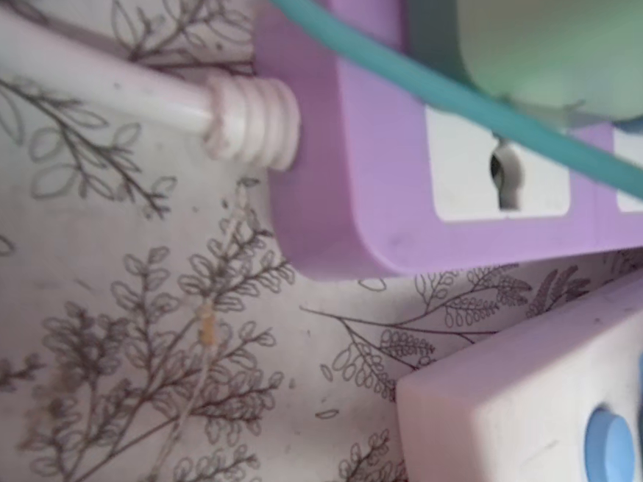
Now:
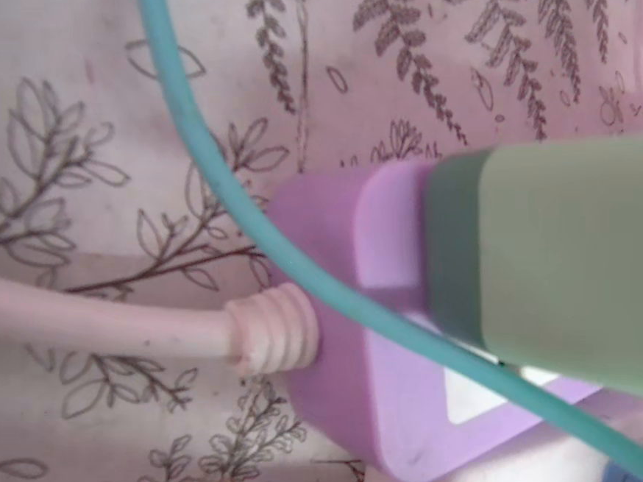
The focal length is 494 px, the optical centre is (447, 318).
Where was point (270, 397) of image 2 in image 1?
[254, 227]
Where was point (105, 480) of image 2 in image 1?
[77, 275]
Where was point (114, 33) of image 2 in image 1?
out of view
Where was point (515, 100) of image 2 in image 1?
out of view
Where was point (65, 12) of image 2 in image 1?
out of view
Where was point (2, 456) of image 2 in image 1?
out of view
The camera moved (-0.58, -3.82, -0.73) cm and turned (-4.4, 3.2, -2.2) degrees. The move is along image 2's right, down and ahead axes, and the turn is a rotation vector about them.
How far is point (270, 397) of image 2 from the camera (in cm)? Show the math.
Match in image 1: (254, 227)
Lens distortion: small
With the camera's turn undone = (254, 227) rotated by (4.4, -3.2, 2.2) degrees = (222, 176)
Disparity in y = 176 - 397 = -221 px
Pixels from centre = 176 - 318 = -142 px
Depth = (focal length × move down - pixels from centre × move ahead) / disparity = (494 × (-3.82) - (-142) × (-0.73)) / (-221) = (-1887.08 - 103.66) / (-221) = -1990.74 / (-221) = 9.0 cm
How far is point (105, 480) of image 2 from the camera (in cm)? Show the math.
Match in image 1: (77, 275)
Lens distortion: small, but non-square pixels can throw off triangulation
Depth by eye ≈ 7.9 cm
